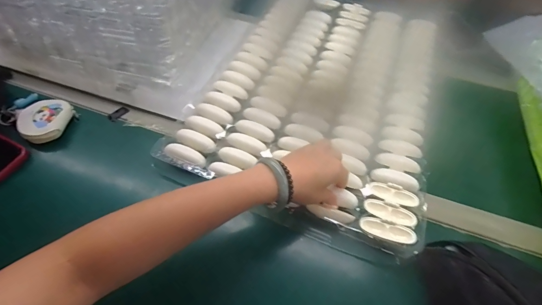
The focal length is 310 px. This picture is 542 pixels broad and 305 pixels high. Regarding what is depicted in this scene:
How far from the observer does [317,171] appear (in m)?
0.363

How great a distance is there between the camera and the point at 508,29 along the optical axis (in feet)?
1.902

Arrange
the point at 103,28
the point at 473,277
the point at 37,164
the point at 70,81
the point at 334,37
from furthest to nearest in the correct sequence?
the point at 334,37 > the point at 70,81 > the point at 37,164 > the point at 103,28 > the point at 473,277

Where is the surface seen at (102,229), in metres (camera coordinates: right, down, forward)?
(-0.161, 0.074, 0.288)

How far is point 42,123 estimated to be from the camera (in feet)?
1.547

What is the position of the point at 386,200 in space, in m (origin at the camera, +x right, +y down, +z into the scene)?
(0.161, 0.066, 0.434)

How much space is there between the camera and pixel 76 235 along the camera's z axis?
284mm

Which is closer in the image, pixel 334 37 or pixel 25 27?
pixel 25 27

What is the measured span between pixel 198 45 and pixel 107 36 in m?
0.142

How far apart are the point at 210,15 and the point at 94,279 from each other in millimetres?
441

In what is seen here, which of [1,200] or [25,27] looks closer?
[1,200]

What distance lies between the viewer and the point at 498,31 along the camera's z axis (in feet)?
1.916

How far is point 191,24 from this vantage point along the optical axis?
48.5 cm

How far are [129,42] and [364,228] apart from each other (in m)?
0.446

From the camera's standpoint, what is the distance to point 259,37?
0.669m

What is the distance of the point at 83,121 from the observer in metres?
0.510

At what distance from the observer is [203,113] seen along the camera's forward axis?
51.5 centimetres

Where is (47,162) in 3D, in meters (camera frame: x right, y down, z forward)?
(-0.362, 0.017, 0.483)

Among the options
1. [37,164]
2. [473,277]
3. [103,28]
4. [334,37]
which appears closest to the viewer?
[473,277]

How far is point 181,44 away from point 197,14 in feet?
0.226

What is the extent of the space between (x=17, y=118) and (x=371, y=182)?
57.2 cm

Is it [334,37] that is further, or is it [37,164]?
[334,37]

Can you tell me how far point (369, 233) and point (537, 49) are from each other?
0.396 meters
